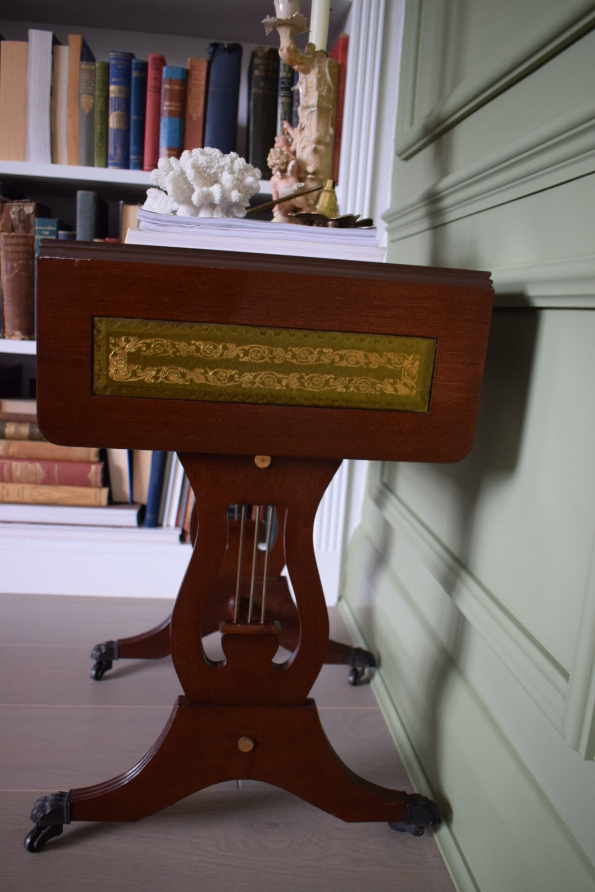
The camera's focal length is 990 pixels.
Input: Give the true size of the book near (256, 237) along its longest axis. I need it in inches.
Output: I'd put the book near (256, 237) at 11.5 inches.
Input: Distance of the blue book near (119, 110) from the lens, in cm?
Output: That's 163.2 centimeters.
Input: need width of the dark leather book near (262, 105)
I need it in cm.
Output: 4.7 centimeters, roughly.
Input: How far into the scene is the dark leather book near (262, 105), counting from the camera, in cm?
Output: Depth: 163.7 centimeters.
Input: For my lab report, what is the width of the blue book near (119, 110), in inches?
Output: 1.4 inches wide.
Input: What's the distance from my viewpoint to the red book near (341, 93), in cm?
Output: It's about 166.8 centimeters away.
